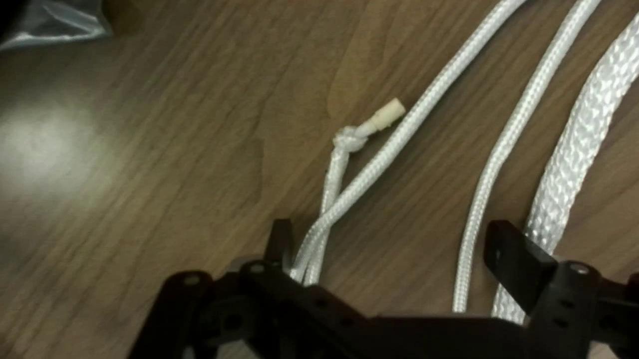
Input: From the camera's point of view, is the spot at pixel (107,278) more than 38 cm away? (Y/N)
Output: N.
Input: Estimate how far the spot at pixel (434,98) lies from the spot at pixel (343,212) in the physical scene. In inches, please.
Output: 2.3
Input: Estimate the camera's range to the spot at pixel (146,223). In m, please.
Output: 0.162
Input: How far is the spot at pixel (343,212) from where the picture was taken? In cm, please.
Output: 15.5
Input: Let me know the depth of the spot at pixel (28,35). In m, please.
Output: 0.134
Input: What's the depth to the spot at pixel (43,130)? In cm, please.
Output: 15.2
